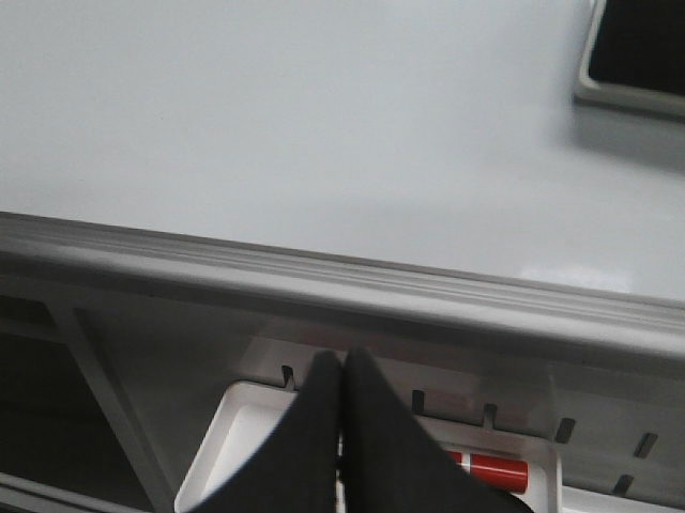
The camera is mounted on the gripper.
The z-distance from the camera to point x=563, y=29 is 19.8 centimetres.
Looking at point x=136, y=421 and point x=326, y=343, what sits nearer the lens is point x=326, y=343.
The estimated depth of point x=371, y=172 from the camera is 21.2 centimetres.
The depth of point x=262, y=96 is 22.2 centimetres.
A straight line from point x=326, y=343 to point x=371, y=172 would be 8.9 centimetres long.
The distance from the camera to point x=278, y=248 is 21.8 centimetres.
The picture puts point x=248, y=425 at a depth of 32.7 centimetres.
